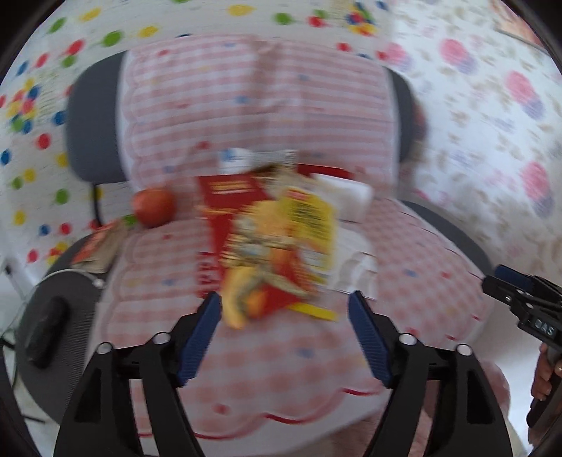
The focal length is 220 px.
Along the viewing direction, how far away is point (356,108), in inches?
Answer:
14.9
the depth at point (175,146), in inches?
Answer:
12.2
Estimate, in the real 3D scene, the distance from point (411,379) to point (329,367). Use inches.
Answer:
5.3
please estimate depth for point (294,104)
Use inches.
Answer:
13.2
Ranking point (411,379) and point (316,261) by distance from the camera, which comes out farther?
Answer:
point (316,261)
